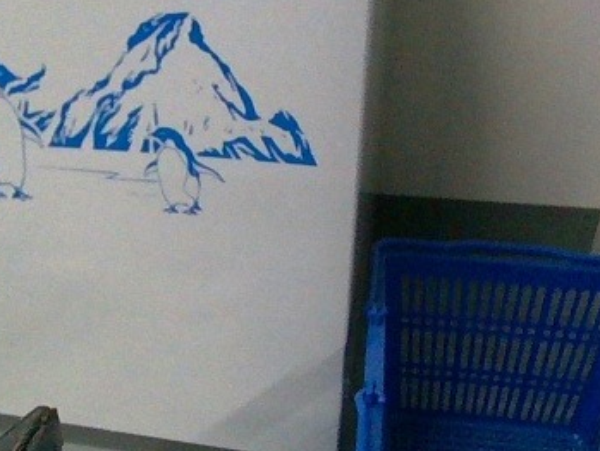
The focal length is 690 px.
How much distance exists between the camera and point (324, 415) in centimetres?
72.5

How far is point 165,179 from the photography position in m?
0.634

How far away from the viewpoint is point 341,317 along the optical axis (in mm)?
669

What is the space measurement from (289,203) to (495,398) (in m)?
0.416

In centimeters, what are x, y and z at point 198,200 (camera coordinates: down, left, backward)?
(-2.3, 9.4, -63.8)

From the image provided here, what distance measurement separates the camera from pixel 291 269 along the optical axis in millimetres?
654

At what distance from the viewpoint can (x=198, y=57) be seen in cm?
58.5

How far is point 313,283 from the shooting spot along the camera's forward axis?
657 millimetres

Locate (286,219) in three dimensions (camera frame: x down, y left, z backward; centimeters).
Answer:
(-0.5, 1.3, -63.5)

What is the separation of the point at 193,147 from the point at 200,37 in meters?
0.096

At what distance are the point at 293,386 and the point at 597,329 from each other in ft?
1.197

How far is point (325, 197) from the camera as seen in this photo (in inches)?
24.52

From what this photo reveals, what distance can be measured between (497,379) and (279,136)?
445mm

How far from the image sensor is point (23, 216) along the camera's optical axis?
0.672 metres

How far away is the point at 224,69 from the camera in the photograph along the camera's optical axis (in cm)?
58.6

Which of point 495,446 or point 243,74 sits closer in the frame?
point 243,74

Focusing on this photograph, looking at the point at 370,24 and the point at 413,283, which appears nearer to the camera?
the point at 370,24

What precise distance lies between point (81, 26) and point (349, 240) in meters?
0.297

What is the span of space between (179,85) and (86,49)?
0.086m

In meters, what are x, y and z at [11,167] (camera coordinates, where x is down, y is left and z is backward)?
(-0.055, 0.277, -0.652)
